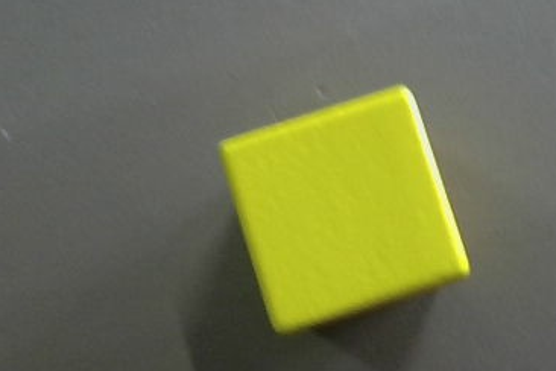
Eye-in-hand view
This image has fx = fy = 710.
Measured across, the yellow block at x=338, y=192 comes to 4.8 centimetres.
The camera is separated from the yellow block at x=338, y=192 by 16.9 centimetres.
